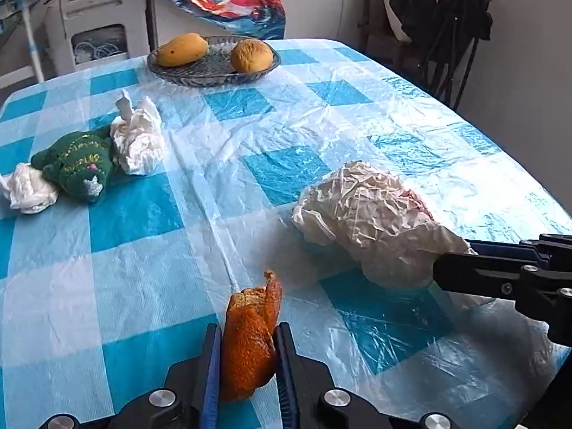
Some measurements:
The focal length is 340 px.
Not the length, the width: how wide is the orange peel at (253, 315), in millimetres? Leave out the unit. -> 17
The orange peel at (253, 315) vs the checked table at (133, 212), which is nearer the lens? -> orange peel
Please determine how far apart the orange peel at (253, 315) and the checked table at (133, 212) are. Report lengths in millimetres. Leave out the unit. -> 108
